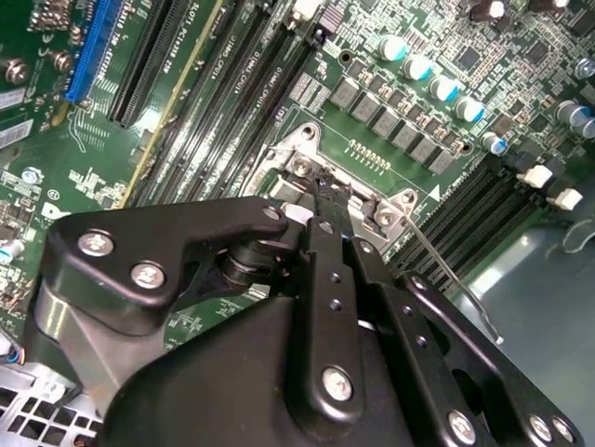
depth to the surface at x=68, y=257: 6.5 centimeters
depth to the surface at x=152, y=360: 6.2 centimeters
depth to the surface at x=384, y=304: 9.7 centimeters
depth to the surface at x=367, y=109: 14.4 centimeters
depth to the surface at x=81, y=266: 6.5 centimeters
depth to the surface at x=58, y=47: 11.4 centimeters
